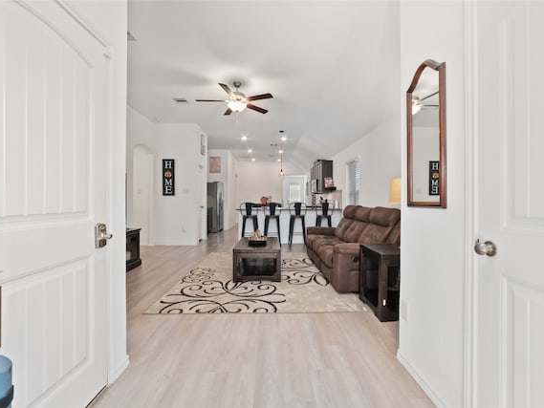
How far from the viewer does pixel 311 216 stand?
706cm

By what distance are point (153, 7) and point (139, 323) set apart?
3.07 m

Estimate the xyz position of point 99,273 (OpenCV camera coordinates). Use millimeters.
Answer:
(-969, 394, 1600)

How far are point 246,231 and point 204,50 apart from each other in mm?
4289

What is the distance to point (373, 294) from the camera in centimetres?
298

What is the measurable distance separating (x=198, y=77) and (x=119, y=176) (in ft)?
10.2

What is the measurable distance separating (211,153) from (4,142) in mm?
9110

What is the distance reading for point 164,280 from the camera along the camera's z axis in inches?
153

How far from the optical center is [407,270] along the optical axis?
6.19 ft

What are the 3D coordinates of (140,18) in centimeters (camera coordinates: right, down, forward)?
(-140, -198, 302)

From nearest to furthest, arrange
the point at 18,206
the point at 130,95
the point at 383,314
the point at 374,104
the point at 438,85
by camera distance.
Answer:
1. the point at 18,206
2. the point at 438,85
3. the point at 383,314
4. the point at 374,104
5. the point at 130,95

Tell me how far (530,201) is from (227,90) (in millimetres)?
3707

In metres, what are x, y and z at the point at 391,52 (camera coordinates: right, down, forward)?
(1.31, -1.66, 3.03)

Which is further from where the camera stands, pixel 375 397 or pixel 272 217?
pixel 272 217

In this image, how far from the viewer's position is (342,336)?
7.42 feet

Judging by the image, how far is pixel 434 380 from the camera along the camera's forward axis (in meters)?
1.54

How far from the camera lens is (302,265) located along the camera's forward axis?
15.4ft

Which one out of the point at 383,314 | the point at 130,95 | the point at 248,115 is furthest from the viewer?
the point at 248,115

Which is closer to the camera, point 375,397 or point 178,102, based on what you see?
point 375,397

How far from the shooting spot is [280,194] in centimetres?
1262

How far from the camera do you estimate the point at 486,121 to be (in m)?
1.19

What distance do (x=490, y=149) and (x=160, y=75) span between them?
442 cm
